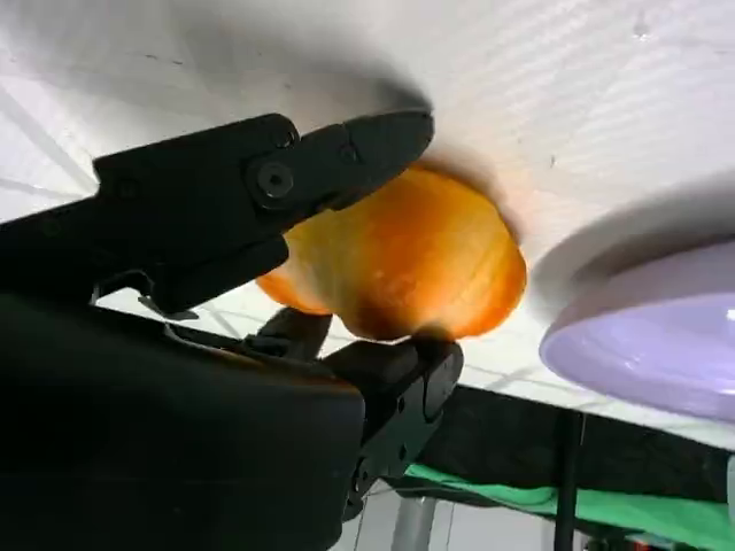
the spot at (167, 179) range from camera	7 centimetres
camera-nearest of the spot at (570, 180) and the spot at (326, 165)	The spot at (326, 165)
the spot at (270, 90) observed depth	12 centimetres
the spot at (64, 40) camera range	12 centimetres
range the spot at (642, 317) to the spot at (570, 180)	11 centimetres
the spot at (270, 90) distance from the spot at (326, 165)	5 centimetres
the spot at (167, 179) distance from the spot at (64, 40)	9 centimetres
